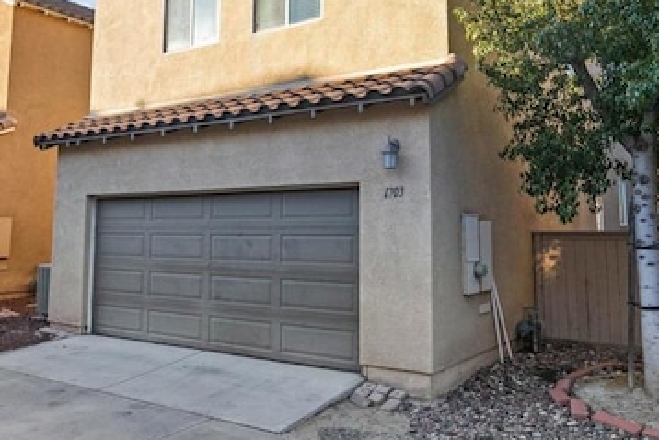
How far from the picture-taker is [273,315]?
8183 millimetres

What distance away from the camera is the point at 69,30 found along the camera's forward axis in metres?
15.3

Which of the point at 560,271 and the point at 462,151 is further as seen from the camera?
the point at 560,271

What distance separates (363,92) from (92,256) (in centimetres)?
579

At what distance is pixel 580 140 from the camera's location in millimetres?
6998

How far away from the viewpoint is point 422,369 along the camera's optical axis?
22.4 ft

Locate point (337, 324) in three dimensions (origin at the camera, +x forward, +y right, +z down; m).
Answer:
(7.66, 0.09, 1.27)

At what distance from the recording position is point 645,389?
22.4 ft

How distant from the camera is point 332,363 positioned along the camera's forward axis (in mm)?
7670

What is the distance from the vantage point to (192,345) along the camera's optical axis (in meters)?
8.96

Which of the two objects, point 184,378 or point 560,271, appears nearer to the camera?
point 184,378

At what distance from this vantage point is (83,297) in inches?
395

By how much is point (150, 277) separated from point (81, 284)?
4.59 feet

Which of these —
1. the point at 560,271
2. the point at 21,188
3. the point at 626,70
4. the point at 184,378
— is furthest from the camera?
the point at 21,188

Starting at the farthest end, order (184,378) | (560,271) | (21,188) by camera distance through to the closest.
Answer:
(21,188), (560,271), (184,378)

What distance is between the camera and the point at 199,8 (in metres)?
9.84

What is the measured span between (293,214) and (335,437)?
3050 mm

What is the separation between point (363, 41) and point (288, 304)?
3.63 metres

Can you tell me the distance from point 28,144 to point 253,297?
905 centimetres

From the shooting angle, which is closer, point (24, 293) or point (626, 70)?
point (626, 70)

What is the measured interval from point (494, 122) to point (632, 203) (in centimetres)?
240

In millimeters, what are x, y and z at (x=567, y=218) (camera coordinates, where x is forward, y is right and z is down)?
(7026, 2694, -39)

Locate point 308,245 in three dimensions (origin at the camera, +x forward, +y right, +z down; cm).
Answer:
(793, -28, 32)
